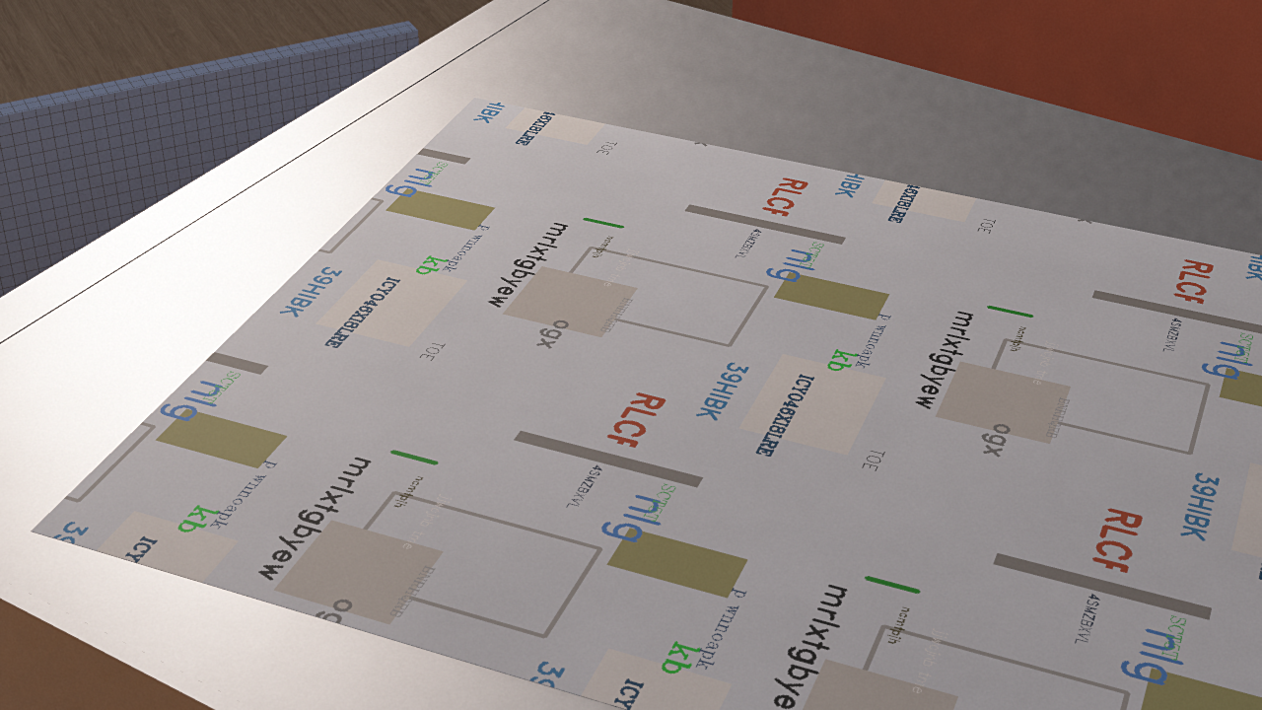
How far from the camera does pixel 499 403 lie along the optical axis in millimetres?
429

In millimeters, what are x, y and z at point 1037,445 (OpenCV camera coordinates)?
(90, 20, 419)

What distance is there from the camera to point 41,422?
422 mm

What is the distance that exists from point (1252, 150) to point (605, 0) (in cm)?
49.3

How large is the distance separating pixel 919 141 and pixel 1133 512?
0.539ft

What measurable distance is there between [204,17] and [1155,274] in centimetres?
334.0

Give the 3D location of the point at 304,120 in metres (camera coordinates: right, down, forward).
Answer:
(-0.093, -0.066, 0.538)

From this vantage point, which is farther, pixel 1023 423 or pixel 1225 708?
pixel 1023 423

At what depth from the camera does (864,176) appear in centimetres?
51.7

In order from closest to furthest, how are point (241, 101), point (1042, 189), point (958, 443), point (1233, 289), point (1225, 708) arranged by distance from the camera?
point (1225, 708)
point (958, 443)
point (1233, 289)
point (1042, 189)
point (241, 101)

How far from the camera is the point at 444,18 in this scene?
3.629 m

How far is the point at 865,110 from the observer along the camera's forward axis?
54.8cm

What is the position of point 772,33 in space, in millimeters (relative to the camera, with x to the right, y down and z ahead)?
(44, -100, 590)

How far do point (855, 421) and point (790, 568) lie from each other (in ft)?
0.173

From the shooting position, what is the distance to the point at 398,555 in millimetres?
386

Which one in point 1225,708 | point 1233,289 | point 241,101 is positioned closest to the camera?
point 1225,708

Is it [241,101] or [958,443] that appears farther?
[241,101]

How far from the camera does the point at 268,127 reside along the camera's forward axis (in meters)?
1.539

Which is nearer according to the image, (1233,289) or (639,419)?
(639,419)

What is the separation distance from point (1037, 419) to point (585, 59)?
0.208 meters

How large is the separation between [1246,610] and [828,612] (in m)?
0.083

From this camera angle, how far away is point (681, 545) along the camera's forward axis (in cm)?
39.0

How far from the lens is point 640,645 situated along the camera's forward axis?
0.366 meters
